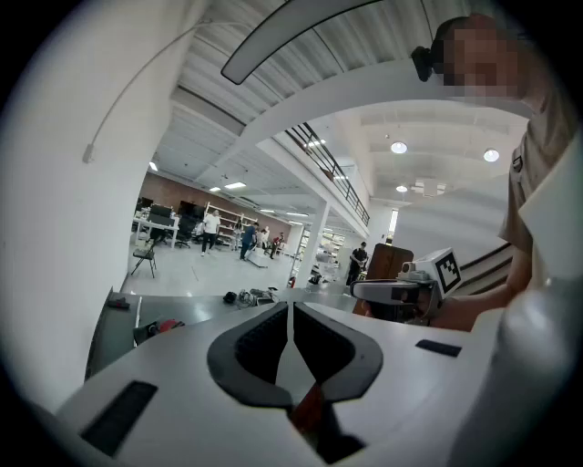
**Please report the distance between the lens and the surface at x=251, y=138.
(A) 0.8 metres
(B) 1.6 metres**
B

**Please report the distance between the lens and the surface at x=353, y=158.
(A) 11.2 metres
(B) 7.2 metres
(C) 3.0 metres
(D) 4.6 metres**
D

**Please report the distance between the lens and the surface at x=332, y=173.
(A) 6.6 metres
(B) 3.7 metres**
B

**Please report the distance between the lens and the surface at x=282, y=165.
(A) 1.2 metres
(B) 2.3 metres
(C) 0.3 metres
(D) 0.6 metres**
B

